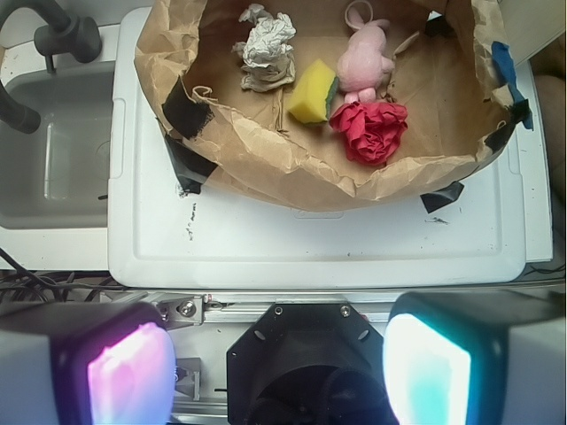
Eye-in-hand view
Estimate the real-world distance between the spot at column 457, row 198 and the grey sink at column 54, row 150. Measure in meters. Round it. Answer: 0.43 meters
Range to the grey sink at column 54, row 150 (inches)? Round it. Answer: 13 inches
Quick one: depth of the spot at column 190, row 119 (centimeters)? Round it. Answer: 17 centimeters
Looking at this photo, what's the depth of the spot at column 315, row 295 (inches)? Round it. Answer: 11 inches
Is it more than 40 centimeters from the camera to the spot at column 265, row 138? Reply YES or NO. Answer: NO
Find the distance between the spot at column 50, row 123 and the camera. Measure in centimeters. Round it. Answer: 33 centimeters
